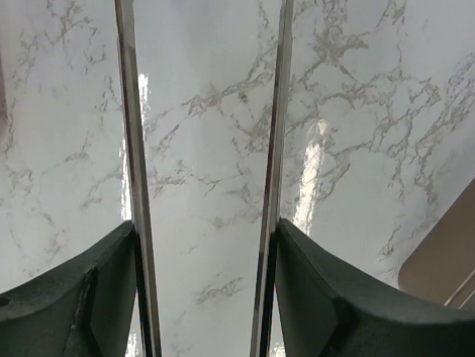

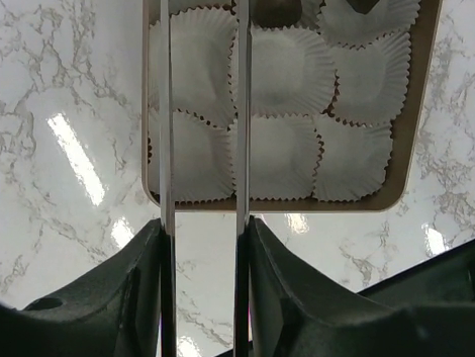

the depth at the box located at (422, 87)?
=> I'd say 0.270 m.
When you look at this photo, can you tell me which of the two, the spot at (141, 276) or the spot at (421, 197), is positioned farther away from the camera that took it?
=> I think the spot at (421, 197).
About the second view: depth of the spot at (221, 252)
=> The camera is 0.335 m from the spot at (221, 252).
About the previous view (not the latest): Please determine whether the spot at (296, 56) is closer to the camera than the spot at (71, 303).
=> No
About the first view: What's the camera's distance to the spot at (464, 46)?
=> It's 0.258 m away.
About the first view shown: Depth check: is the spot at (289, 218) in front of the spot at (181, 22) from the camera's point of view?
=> No
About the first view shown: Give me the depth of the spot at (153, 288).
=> Somewhere near 0.293 m.
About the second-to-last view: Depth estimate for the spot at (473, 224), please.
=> The camera is 0.263 m from the spot at (473, 224).
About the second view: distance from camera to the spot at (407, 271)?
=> 0.381 m from the camera.
